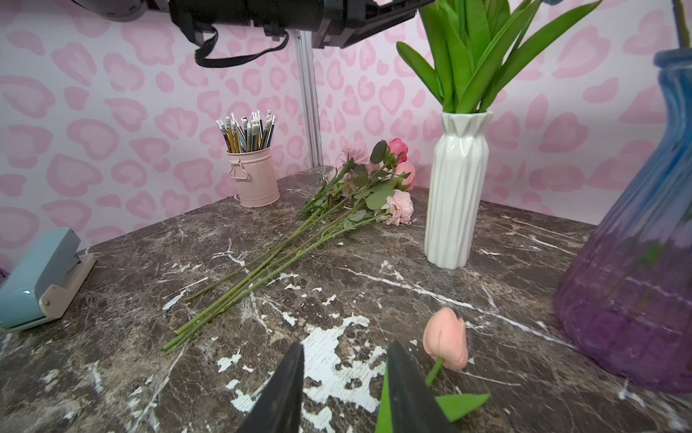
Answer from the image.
- What left-right and up-down translation of the end effector aligns it with the white vase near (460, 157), leaving depth alone? Answer in a sentence.
- That's 12.4 centimeters right and 2.5 centimeters up.
- remaining gripper advance to the blue stapler? Tell me briefly.
- Around 19.4 centimeters forward.
- How much lateral travel brings the tool tip in line with the blue stapler? Tell me briefly.
- Approximately 38.2 centimeters left.
- By how much should the gripper move forward to bring its tips level with the white vase? Tell me briefly.
- Still 20.1 centimeters.
